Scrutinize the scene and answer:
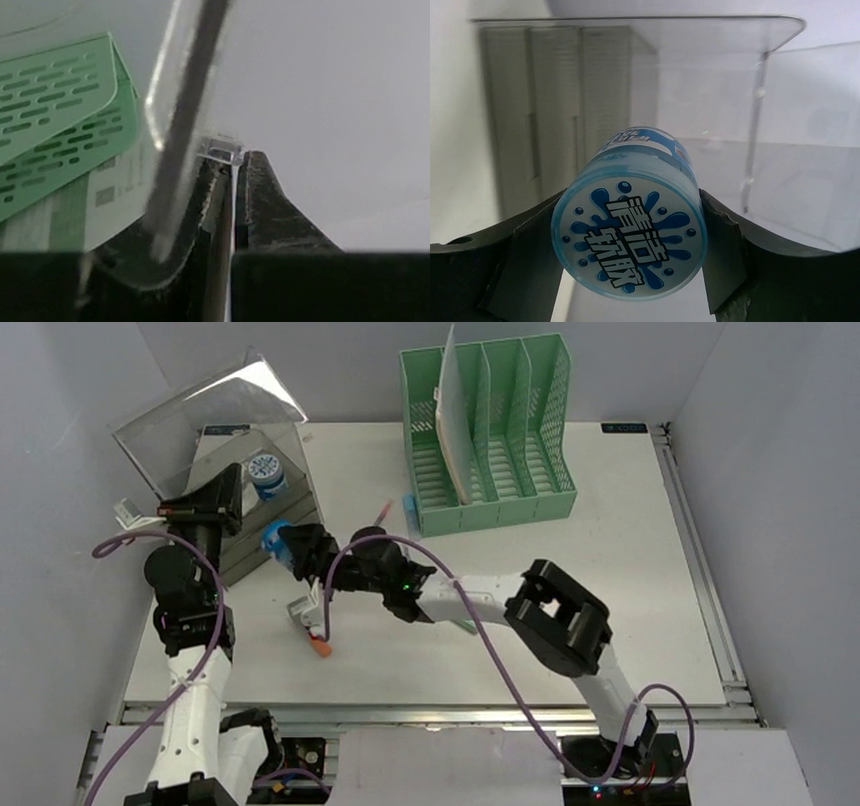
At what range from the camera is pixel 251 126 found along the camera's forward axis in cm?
84.4

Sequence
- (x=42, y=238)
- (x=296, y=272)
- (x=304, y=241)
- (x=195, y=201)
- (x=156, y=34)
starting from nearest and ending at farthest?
(x=296, y=272), (x=304, y=241), (x=195, y=201), (x=42, y=238), (x=156, y=34)

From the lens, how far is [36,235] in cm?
54.6

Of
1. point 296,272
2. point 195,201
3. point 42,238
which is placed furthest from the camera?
point 42,238

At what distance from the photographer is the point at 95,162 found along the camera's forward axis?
576 mm

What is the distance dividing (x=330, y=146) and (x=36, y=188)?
505mm

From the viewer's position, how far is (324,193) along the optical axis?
103.1 cm

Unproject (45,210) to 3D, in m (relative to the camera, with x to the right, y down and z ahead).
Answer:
(-0.162, 0.047, 0.562)

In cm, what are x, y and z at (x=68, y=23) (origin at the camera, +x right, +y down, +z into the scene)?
(-16.6, -15.6, 63.8)

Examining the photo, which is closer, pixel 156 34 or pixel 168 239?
pixel 168 239

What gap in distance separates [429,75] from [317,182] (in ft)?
0.920

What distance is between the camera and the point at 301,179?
3.226 ft

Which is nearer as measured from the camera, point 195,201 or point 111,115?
point 195,201

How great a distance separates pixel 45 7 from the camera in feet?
2.027

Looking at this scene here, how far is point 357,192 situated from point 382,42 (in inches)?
14.72

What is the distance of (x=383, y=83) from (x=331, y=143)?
14.1 cm

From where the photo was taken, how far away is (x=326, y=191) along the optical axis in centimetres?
102.3

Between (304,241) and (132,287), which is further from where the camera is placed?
(304,241)

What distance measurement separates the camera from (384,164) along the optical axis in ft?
3.240

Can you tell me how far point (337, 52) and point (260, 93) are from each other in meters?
0.123

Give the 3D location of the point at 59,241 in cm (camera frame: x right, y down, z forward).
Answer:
(-14.0, 7.1, 53.3)

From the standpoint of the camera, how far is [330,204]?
106.3 centimetres

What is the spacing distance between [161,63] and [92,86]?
0.650ft
